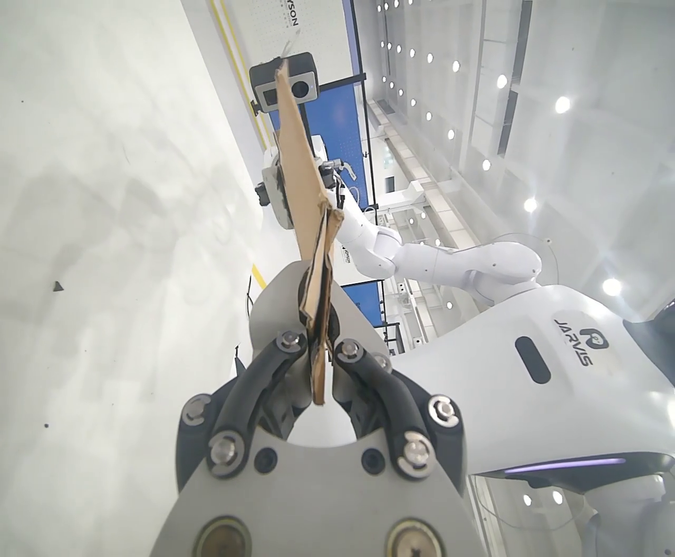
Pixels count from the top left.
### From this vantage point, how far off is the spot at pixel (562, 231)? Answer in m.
Maybe 3.75 m.

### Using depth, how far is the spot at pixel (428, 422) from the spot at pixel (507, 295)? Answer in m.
Roughly 0.56 m.

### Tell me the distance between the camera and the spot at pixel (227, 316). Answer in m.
It's roughly 0.42 m from the lens.

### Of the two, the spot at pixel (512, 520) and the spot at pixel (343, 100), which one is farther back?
Looks like the spot at pixel (512, 520).

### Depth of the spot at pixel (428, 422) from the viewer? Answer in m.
The depth is 0.07 m.

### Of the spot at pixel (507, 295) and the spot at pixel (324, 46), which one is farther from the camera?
That's the spot at pixel (324, 46).

